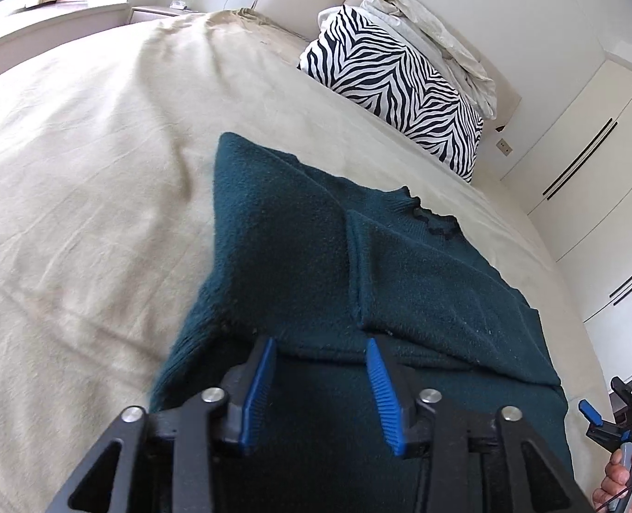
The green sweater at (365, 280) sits 177 mm from the camera.
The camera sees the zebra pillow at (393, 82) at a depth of 601 mm.
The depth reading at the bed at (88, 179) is 121 mm.
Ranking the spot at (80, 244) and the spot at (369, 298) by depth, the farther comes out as the spot at (369, 298).
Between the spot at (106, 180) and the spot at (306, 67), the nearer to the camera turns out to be the spot at (106, 180).
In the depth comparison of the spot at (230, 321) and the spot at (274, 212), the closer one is the spot at (230, 321).
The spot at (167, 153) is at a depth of 169 mm.
